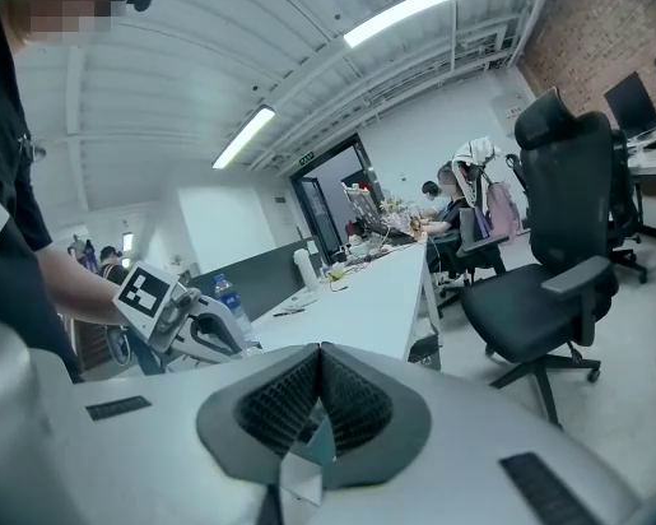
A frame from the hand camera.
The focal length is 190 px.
> From the camera, how far is the spot at pixel [261, 158] (m)?
About 2.82 m from the camera.
> Compare the depth of the spot at pixel [256, 177] and the spot at pixel [208, 260]; which is closer to the camera?
Going with the spot at pixel [208, 260].
> How distant is the spot at pixel [208, 260] from the spot at pixel [464, 224] (m)?
Around 2.77 m, point to point.
> From the camera's point of view, is the spot at pixel [259, 168] more than 1 m away? True or false?
True.
> Along the viewing direction, how far away is the spot at pixel [205, 135] (m)?
1.93 m from the camera.
> From this vantage point, how far off is the spot at pixel [464, 224] (m)?
Depth: 1.13 m.
> Report the depth value at the spot at pixel [291, 227]. Report lengths in m.
It's about 3.72 m away.
